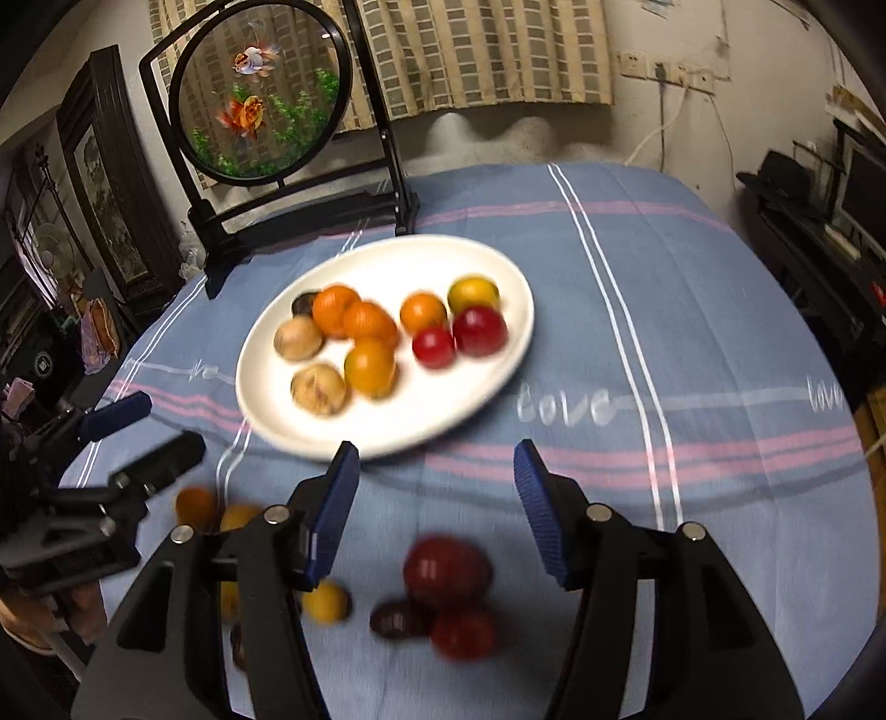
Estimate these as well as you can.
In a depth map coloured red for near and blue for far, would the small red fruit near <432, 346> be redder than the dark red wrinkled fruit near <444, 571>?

No

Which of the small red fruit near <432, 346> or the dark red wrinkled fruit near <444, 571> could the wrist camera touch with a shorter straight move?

The dark red wrinkled fruit

